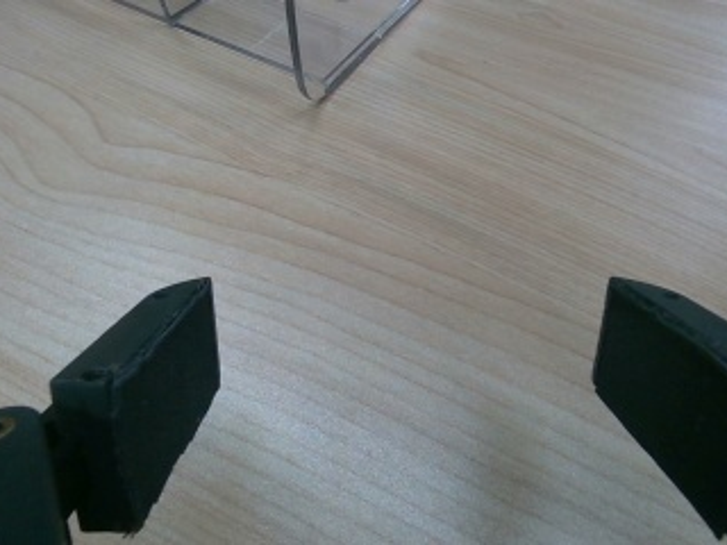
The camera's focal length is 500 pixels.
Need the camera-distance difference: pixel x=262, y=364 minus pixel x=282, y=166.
roughly -3.8 centimetres
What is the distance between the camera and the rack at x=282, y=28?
roughly 21.2 centimetres
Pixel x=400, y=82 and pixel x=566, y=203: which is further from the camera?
pixel x=400, y=82
